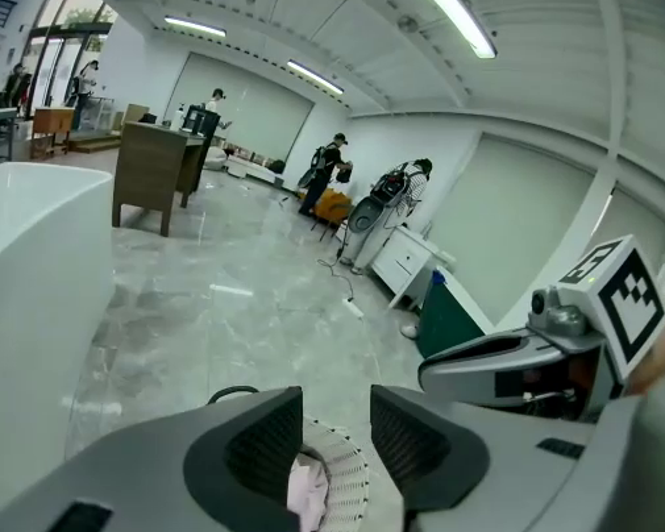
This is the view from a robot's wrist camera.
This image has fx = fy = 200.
Prompt: I need to know: is the point at (x=386, y=311) nearer the camera than the point at (x=281, y=140) is? Return a boolean.
Response: True

Prompt: What is the true 3D distance from the point at (x=245, y=161) to the point at (x=273, y=261)?
Response: Approx. 4.41 meters.

Prompt: Which one is more in the foreground, the point at (x=423, y=134) or the point at (x=361, y=257)?
Response: The point at (x=361, y=257).

Prompt: Give me the difference in range between the point at (x=245, y=161) and the point at (x=273, y=261), the first being farther.
Response: Approx. 3.01 meters.

Prompt: Along the viewing direction, how far away is the point at (x=429, y=142)?
Response: Approx. 2.81 meters.

Prompt: How far apart are the point at (x=386, y=311) and the point at (x=423, y=134) in real space, point to point?
Response: Approx. 3.05 meters.

